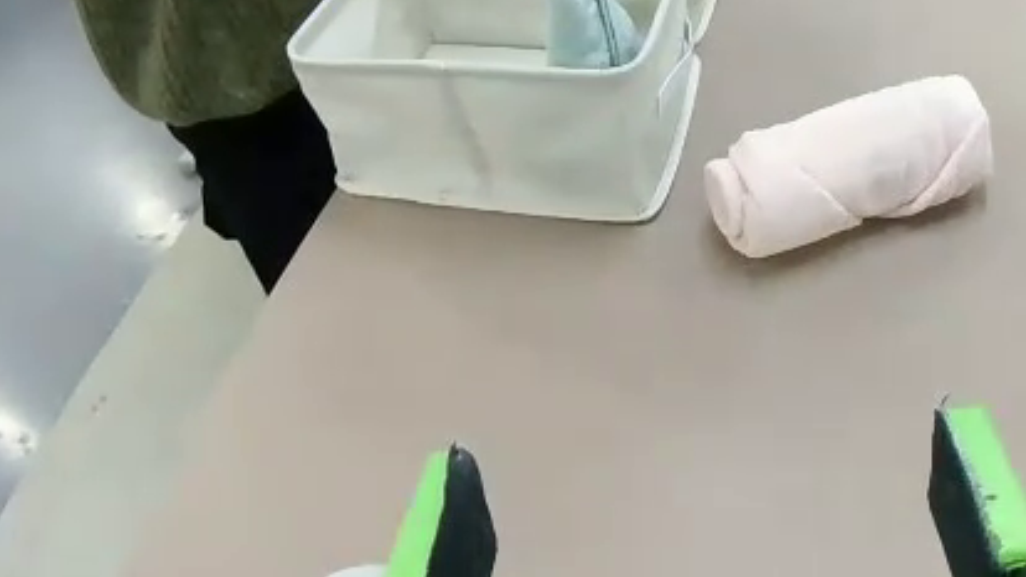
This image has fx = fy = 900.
Prompt: the pale pink towel at 898,152, width
Response: ~8.3 cm.

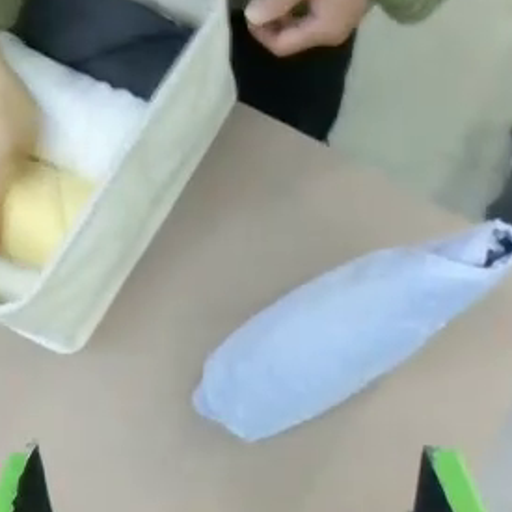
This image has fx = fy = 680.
Prompt: the light blue towel at 349,326, width
Response: ~7.9 cm.

